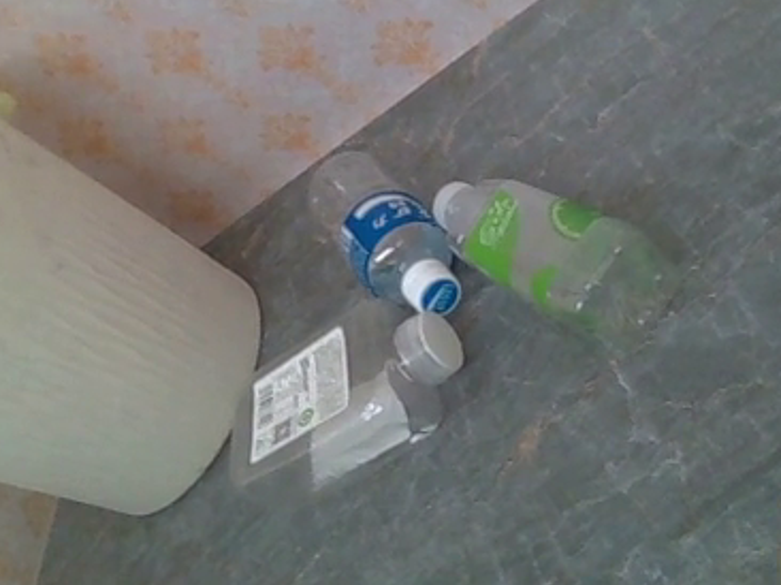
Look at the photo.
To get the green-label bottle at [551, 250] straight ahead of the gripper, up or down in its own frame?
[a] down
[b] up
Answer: [a] down
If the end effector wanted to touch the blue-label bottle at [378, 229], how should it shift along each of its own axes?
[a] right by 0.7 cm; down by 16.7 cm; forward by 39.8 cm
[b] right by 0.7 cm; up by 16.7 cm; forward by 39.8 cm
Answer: [a] right by 0.7 cm; down by 16.7 cm; forward by 39.8 cm
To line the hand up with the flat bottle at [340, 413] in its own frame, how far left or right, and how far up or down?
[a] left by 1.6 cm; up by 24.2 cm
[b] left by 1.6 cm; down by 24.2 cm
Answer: [b] left by 1.6 cm; down by 24.2 cm
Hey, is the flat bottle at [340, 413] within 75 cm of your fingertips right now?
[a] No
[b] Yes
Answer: [b] Yes
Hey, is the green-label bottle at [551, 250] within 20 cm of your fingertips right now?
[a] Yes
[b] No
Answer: [b] No
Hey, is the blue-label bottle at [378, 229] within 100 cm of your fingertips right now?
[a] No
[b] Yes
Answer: [b] Yes
